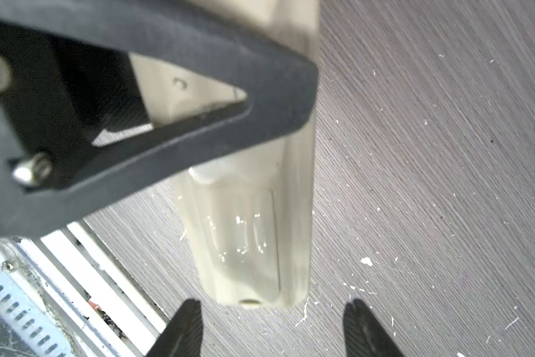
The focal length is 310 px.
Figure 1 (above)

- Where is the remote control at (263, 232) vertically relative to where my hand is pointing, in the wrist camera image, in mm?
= 16 up
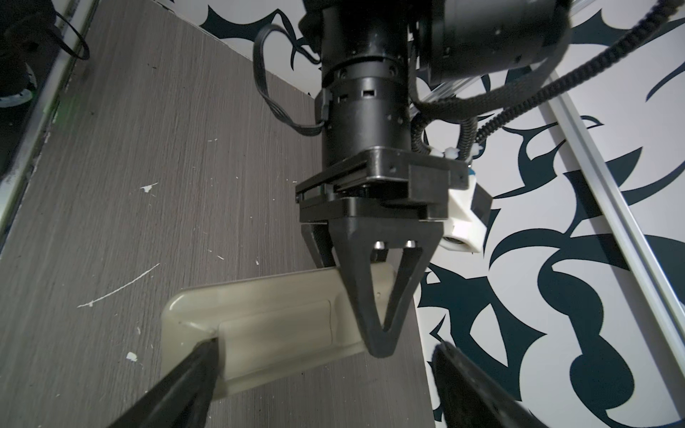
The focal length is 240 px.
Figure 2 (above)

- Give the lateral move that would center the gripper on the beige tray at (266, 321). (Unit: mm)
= 28 left
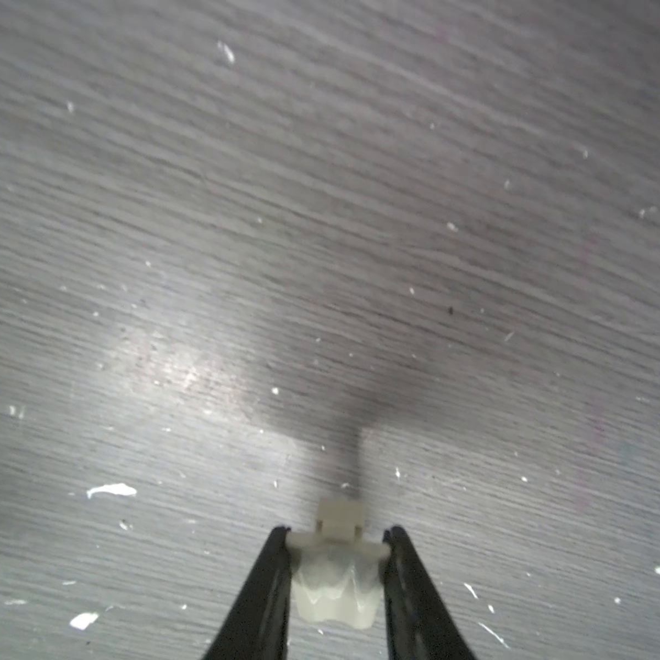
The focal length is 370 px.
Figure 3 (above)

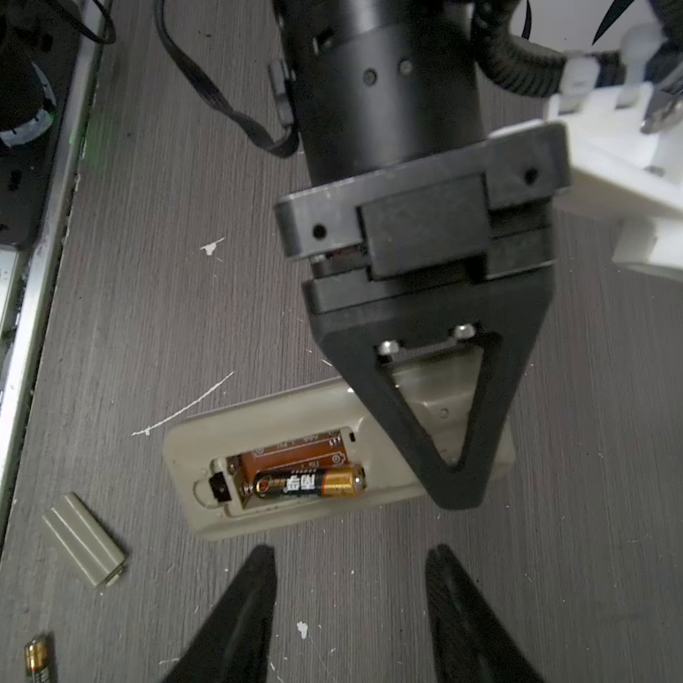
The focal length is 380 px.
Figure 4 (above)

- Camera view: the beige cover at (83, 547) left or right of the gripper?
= left
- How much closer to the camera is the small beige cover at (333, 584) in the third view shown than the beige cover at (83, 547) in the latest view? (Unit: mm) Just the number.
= 156
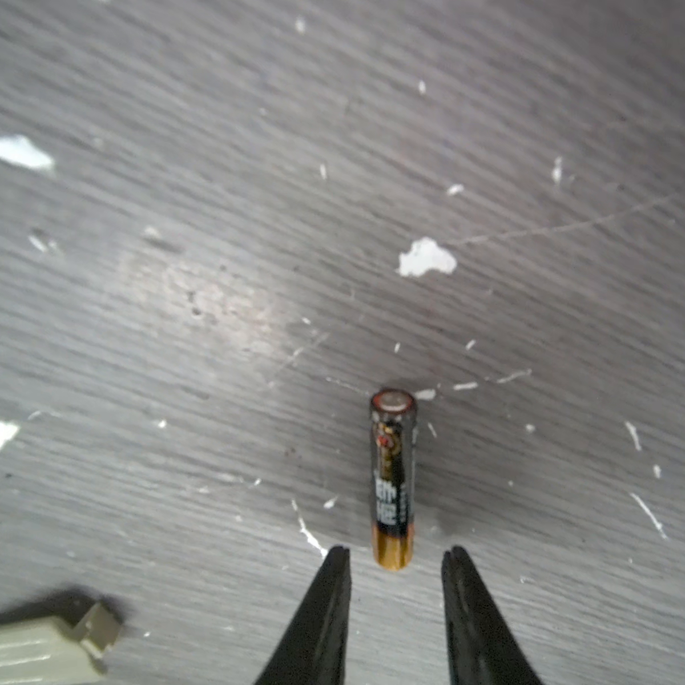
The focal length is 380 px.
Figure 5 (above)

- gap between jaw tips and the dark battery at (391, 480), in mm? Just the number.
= 24
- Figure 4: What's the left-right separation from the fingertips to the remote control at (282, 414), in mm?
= 24 left
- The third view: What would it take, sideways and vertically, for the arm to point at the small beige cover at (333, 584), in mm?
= 0 left; 4 down
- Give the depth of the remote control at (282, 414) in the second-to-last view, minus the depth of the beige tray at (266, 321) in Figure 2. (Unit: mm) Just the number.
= 24
